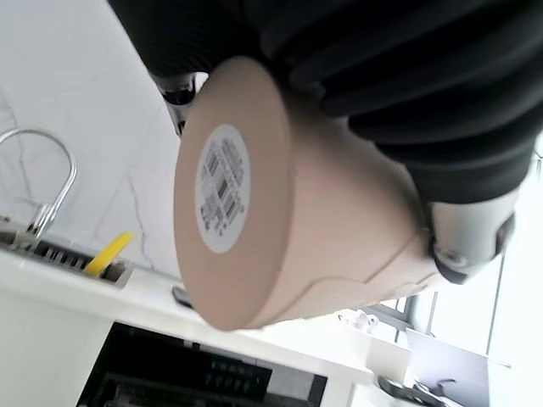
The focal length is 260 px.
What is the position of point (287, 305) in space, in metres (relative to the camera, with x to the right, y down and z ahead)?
(0.003, 0.024, 0.073)

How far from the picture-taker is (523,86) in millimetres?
48

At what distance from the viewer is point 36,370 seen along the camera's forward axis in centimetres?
49.4

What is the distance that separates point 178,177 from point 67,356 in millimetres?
618

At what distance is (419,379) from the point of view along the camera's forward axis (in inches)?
38.58

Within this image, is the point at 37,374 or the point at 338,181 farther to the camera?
the point at 37,374

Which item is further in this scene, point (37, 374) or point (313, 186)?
point (37, 374)

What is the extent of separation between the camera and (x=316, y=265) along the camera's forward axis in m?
0.071

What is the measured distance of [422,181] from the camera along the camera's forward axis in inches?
2.89

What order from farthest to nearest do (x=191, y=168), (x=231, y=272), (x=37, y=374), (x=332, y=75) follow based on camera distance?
(x=37, y=374), (x=191, y=168), (x=231, y=272), (x=332, y=75)

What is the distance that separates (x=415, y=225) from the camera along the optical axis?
0.301ft

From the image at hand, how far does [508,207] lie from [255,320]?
75mm

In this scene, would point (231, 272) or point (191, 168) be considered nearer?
point (231, 272)

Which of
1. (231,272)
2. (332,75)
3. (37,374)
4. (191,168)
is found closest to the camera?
(332,75)

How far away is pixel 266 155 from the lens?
0.224 feet

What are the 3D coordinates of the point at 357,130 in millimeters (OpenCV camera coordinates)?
(20, -22, 68)

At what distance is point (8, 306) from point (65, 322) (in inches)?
3.97

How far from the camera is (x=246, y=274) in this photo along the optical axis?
0.074 m

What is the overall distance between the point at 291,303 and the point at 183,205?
60 millimetres

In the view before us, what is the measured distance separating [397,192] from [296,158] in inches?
1.63

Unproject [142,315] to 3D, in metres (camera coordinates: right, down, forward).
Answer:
(-0.274, 0.199, 0.540)

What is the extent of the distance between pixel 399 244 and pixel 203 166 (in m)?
0.073

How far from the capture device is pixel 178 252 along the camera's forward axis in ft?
0.353
